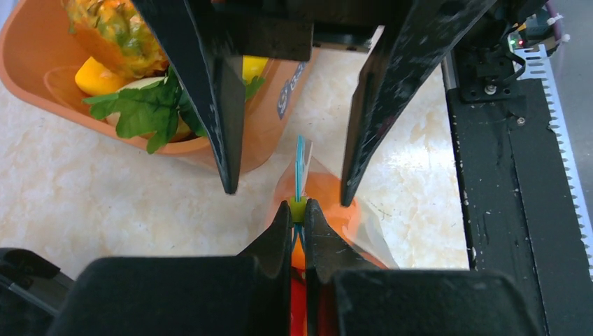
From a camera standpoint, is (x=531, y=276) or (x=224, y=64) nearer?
(x=224, y=64)

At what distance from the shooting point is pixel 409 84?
0.112 metres

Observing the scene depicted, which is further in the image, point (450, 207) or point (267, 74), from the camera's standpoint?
point (450, 207)

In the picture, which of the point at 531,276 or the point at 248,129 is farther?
the point at 531,276

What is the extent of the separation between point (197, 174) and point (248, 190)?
0.250 ft

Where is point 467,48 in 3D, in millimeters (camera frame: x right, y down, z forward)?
(219, -157, 394)

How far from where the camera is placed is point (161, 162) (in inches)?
16.59

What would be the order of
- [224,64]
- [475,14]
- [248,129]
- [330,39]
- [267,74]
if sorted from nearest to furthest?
[475,14]
[224,64]
[330,39]
[267,74]
[248,129]

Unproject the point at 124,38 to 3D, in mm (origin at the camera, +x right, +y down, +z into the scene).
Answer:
(-156, -115, 265)

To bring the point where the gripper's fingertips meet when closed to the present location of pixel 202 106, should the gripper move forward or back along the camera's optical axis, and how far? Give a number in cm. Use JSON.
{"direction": "back", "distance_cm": 2.0}

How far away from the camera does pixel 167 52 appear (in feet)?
0.366

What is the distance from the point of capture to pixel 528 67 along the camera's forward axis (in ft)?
1.282

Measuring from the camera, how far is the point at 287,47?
0.146m

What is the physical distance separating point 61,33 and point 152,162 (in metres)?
0.178

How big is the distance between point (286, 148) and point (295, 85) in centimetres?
9.1

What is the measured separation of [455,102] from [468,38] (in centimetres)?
8.1

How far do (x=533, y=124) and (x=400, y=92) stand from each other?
0.355 metres

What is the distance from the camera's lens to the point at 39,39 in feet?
1.032

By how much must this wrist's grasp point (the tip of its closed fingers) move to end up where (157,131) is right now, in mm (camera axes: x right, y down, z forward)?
(-108, -47, 77)

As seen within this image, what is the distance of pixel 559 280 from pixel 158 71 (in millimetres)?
483

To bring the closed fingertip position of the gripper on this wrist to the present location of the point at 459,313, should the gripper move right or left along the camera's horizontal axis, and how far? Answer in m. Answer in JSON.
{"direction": "right", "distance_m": 0.016}

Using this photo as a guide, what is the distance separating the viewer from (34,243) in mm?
413

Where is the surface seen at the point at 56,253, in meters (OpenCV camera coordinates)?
(-0.332, 0.116, 0.405)

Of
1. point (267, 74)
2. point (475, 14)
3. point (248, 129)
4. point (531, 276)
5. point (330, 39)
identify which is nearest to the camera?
point (475, 14)

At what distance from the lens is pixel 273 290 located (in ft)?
0.148

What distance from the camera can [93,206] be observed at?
416 mm

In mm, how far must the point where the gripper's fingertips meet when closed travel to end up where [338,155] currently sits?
253
